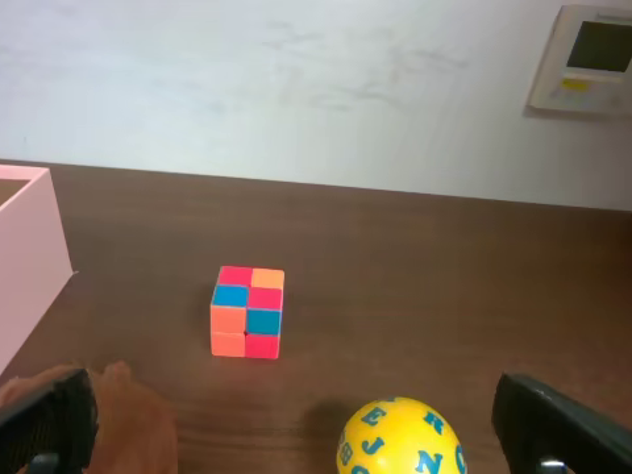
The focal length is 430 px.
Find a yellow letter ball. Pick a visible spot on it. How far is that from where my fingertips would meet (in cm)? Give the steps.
Where the fingertips would meet: pixel (299, 392), depth ~ 9.5 cm
Yellow letter ball: pixel (399, 440), depth ~ 20.6 cm
Forward = object depth - fingertip depth = 20.6 - 9.5 = 11.1 cm
Right of the fingertips ~ 4.8 cm
Down from the fingertips ~ 6.5 cm
Distance = sqrt(forward**2 + right**2 + down**2) = sqrt(11.1**2 + 4.8**2 + 6.5**2) = 13.7 cm
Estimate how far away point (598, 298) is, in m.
0.446
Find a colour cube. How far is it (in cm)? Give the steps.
Location: (246, 304)
Opposite edges: (244, 355), (248, 267)
Size in the image = sqrt((248 - 244)**2 + (355 - 267)**2) = 88 px
Physical size ~ 6.7 cm
Depth = focal length * physical size / size in the image = 430 * 6.7 / 88 = 32.7 cm
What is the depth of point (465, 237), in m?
0.534
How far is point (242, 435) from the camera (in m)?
0.270
